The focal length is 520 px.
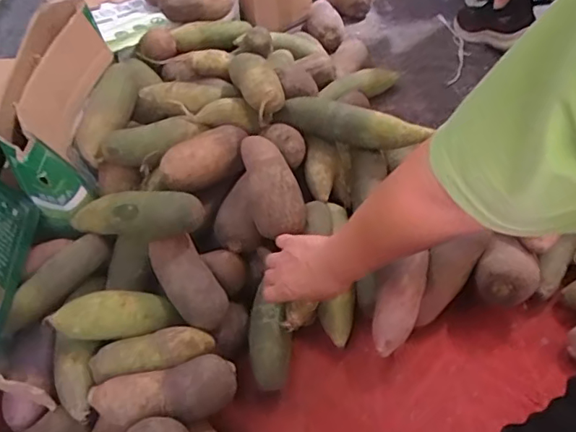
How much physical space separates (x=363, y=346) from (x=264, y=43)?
0.551 m

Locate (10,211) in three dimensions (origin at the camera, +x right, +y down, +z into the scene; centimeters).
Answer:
(-37.2, -0.5, 69.8)

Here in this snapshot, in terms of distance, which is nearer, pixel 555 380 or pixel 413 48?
pixel 555 380

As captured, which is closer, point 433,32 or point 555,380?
point 555,380

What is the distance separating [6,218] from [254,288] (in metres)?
0.343

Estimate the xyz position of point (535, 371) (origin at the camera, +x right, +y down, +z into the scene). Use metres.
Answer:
(0.324, 0.204, 0.672)

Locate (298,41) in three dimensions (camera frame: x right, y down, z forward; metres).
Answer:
(0.021, -0.372, 1.164)

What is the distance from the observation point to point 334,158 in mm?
798

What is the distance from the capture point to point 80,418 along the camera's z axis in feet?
1.928

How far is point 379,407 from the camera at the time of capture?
0.651 m

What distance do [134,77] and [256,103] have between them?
22.7 cm

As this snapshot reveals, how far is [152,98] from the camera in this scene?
80.8cm

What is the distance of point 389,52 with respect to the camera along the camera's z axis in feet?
4.127

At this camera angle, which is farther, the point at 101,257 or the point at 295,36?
the point at 295,36

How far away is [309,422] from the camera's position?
641mm

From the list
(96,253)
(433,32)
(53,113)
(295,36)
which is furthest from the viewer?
(433,32)

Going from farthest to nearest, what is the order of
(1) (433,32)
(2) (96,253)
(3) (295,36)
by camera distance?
(1) (433,32)
(3) (295,36)
(2) (96,253)

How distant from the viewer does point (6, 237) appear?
0.668 metres

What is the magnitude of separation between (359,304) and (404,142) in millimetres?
240

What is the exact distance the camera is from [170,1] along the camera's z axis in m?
1.090

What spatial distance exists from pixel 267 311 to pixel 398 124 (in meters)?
0.319

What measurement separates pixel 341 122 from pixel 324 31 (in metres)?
0.559

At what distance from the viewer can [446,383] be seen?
66.2 centimetres
